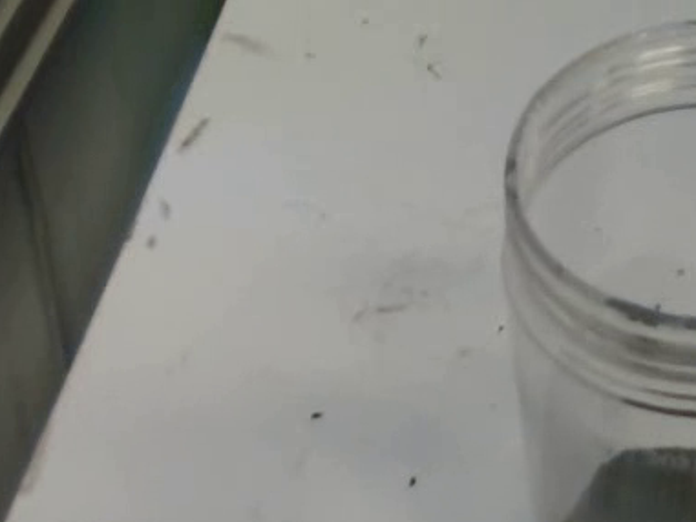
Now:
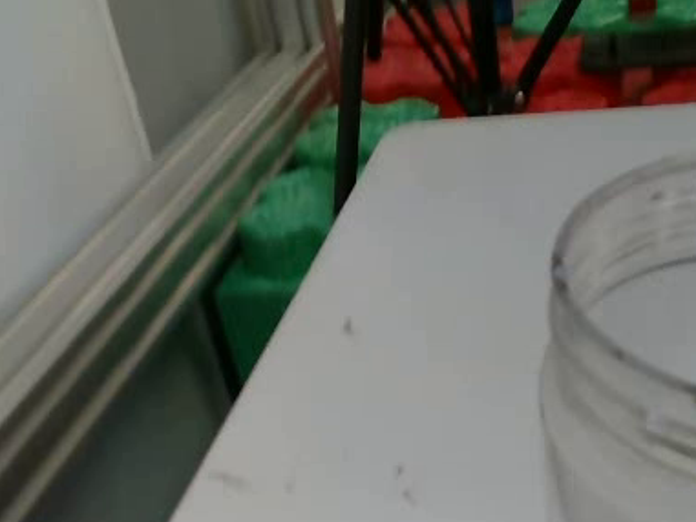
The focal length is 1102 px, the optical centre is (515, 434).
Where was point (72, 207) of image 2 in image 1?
out of view
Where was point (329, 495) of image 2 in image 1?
[350, 68]
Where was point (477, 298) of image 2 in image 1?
out of view
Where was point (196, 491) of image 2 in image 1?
[213, 55]
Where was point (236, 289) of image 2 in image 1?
out of view
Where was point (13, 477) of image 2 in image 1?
[19, 23]
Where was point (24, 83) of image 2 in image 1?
out of view
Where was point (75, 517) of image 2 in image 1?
[81, 61]
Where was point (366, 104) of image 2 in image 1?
out of view
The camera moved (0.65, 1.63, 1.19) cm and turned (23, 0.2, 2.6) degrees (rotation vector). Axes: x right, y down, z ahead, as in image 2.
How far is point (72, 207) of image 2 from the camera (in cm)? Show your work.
Match in image 1: out of view, so can't triangulate
Depth by eye ≈ 76.1 cm
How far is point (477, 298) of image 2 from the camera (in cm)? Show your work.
Match in image 1: out of view, so can't triangulate
Depth by eye ≈ 58.3 cm
